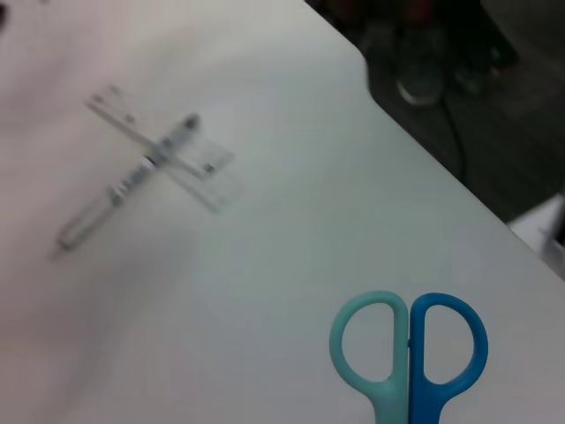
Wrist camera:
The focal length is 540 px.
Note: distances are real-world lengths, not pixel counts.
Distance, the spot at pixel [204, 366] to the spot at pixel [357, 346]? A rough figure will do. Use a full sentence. The distance separating the spot at pixel [204, 366] and the spot at pixel [357, 346] is roughly 86 millimetres.
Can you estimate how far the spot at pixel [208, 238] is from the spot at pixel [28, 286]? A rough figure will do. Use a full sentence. The distance from the spot at pixel [28, 286] to the spot at pixel [208, 238] is 121 millimetres.
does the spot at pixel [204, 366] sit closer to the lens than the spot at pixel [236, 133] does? yes
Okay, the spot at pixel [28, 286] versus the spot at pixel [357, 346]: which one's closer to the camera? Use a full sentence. Looking at the spot at pixel [28, 286] and the spot at pixel [357, 346], what sits nearer the lens is the spot at pixel [357, 346].
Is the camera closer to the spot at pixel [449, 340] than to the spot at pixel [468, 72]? yes
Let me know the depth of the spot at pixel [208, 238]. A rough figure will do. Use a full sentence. The spot at pixel [208, 238] has a depth from the camera of 356 millimetres.
